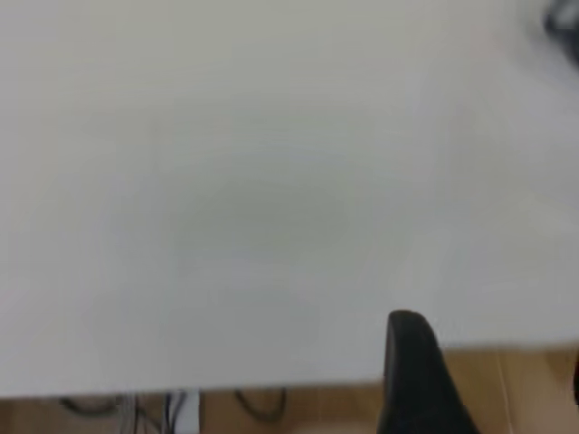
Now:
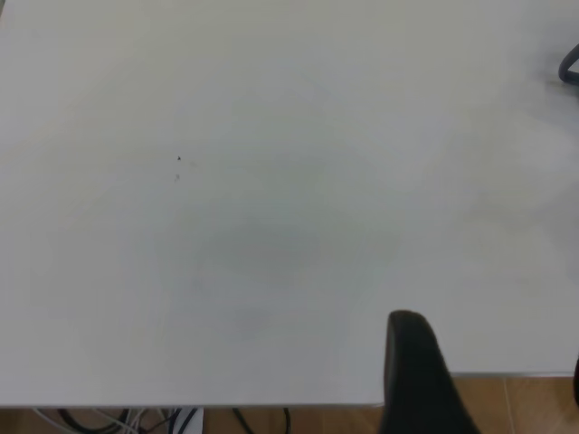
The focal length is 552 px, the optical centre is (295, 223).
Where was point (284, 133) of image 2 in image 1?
[265, 103]
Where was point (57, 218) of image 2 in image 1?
[34, 202]
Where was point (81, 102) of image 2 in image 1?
[51, 78]
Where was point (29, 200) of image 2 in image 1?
[3, 184]
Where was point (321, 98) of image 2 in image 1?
[302, 65]
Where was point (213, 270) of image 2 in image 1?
[198, 250]
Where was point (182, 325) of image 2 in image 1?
[169, 306]
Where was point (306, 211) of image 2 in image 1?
[290, 184]
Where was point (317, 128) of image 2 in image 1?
[299, 97]
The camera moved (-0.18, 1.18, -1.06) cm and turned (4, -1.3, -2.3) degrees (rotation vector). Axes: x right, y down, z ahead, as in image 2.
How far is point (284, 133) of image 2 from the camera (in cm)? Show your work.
Match in image 1: (265, 103)
Lens distortion: small
With the camera's turn undone = (265, 103) rotated by (-4, 1.3, 2.3) degrees = (282, 142)
Shift in y = 142 − 133 = 9 px, too small to triangulate
Estimated depth ≈ 56.6 cm
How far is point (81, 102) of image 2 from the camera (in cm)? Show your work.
Match in image 1: (51, 78)
Lens distortion: small
With the camera's turn undone = (51, 78) rotated by (-4, 1.3, 2.3) degrees = (75, 111)
Shift in y = 111 − 102 = 9 px, too small to triangulate
Estimated depth ≈ 58.2 cm
